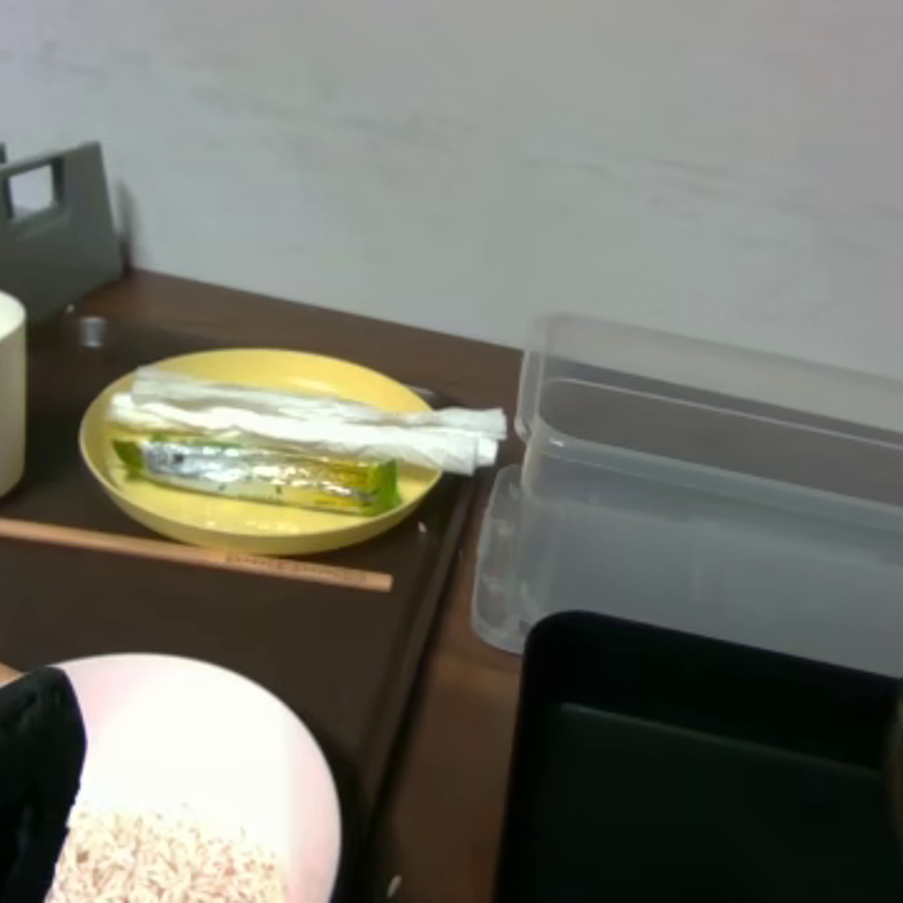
- Pushing it away from the image centre, which direction does the yellow-green wrapper go: right or left?
- left
- If a marble started at the plate at (237, 525) and rolled straight toward the right edge of the photo, would it cross the photo's centre line?
- yes
